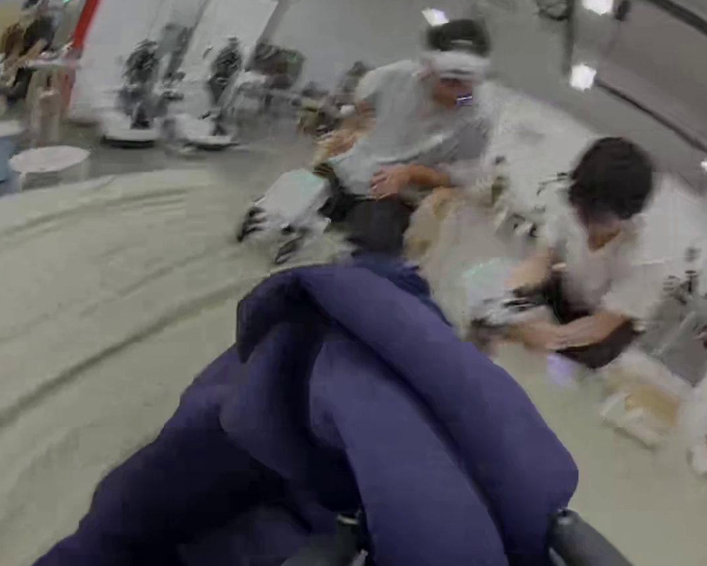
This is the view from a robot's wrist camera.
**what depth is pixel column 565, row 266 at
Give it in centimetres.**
98.0 centimetres.

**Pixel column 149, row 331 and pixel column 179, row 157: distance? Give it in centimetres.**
353.2 centimetres.

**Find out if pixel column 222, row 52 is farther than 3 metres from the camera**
Yes.

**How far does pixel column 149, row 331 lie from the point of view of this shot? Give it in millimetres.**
505 millimetres.

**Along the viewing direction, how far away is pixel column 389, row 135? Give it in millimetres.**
1340 millimetres.

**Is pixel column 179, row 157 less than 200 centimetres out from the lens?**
No.

